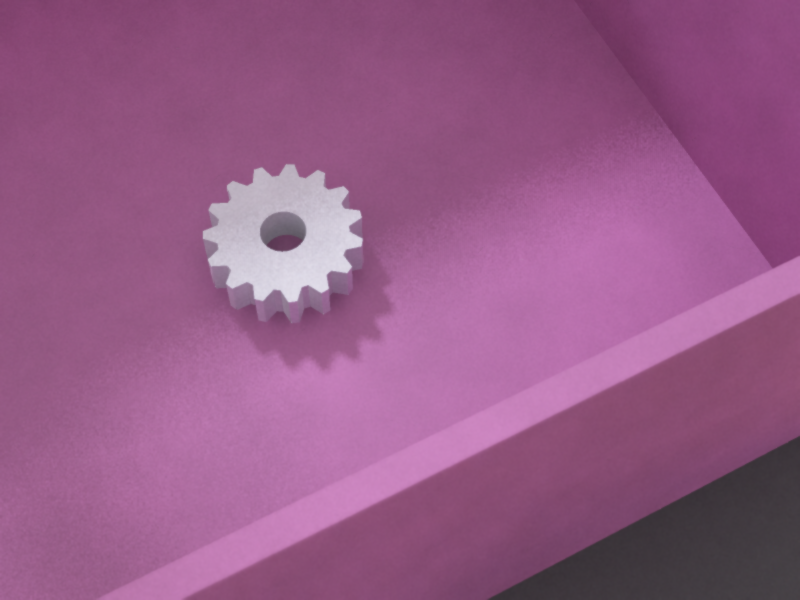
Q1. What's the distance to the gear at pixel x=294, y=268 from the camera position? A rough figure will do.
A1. 40 centimeters

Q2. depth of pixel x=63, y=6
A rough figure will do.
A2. 46 centimeters

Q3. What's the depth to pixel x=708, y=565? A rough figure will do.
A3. 37 centimeters

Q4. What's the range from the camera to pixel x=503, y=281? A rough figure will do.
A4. 41 centimeters

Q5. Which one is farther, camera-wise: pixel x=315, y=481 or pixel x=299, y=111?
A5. pixel x=299, y=111

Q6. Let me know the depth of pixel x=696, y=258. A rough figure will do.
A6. 41 centimeters

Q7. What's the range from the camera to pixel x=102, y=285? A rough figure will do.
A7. 41 centimeters

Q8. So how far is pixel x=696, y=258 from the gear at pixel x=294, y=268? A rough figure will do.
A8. 12 centimeters

